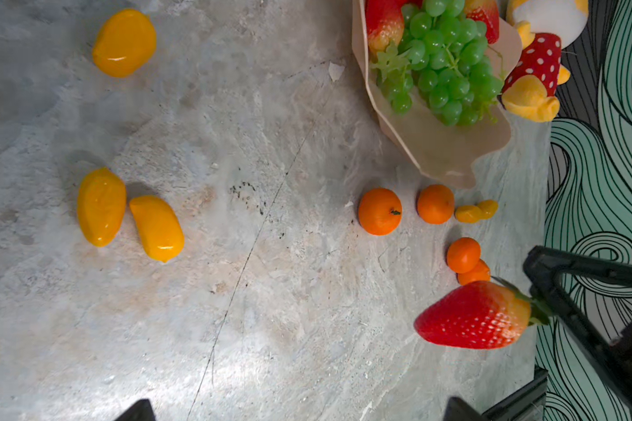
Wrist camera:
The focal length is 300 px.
Query: If this photo were printed as a transparency, would the strawberry at (474, 316) appear on the left or right when viewed face-up? Format: JSON
Result: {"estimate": "right"}
Query: If the kumquats and the strawberry at (474, 316) were slid sideways until both sat on one line of sight from the camera, which would block the view of the other, the strawberry at (474, 316) or the kumquats? Format: JSON
Result: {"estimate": "the strawberry"}
Query: Suppose I mirror this picture across its horizontal axis. Would the fruit bowl at (445, 153) then appear on the right or left? Format: JSON
Result: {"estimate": "right"}
